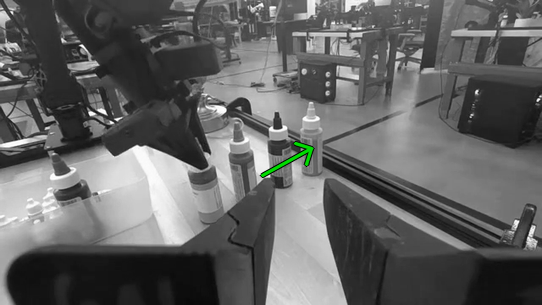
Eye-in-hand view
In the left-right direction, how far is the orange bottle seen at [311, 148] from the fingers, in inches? For the orange bottle seen at [311, 148]: 2.2 in right.
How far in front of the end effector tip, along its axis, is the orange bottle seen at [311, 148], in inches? It's 12.5 in.
